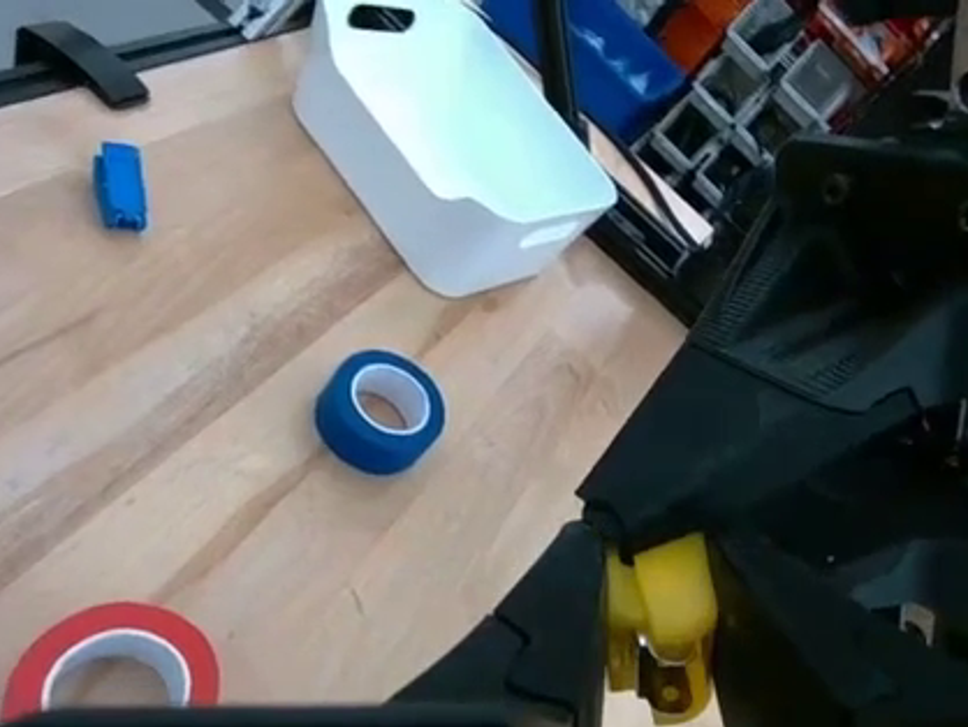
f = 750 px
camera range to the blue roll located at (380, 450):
36.5 cm.
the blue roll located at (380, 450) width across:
5.8 cm.
